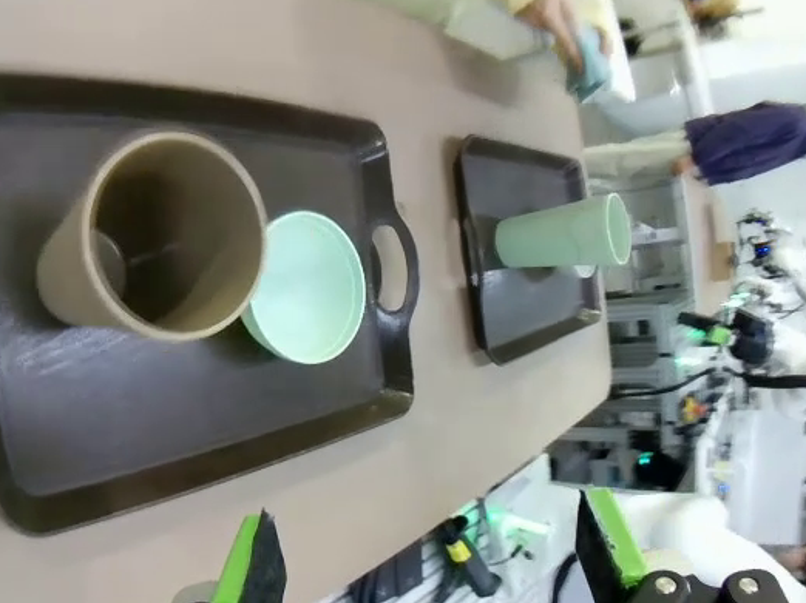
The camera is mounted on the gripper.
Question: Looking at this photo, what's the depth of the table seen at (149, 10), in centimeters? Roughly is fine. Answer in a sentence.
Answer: It's 36cm away.

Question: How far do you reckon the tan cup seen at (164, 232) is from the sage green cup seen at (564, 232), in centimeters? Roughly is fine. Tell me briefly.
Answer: About 48cm, straight-line.

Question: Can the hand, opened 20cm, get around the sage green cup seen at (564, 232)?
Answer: Yep

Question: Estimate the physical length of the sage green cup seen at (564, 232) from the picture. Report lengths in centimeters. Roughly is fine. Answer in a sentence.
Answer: My estimate is 18cm.

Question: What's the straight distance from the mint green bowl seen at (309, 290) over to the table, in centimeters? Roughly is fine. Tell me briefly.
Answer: Approximately 26cm.

